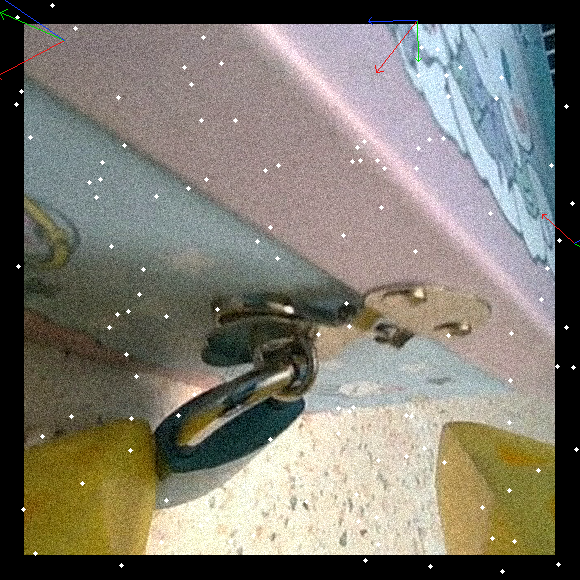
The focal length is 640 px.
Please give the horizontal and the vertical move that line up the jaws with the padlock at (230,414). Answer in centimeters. 0.9 centimeters to the left / 0.9 centimeters up
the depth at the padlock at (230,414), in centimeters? 8.8 centimeters
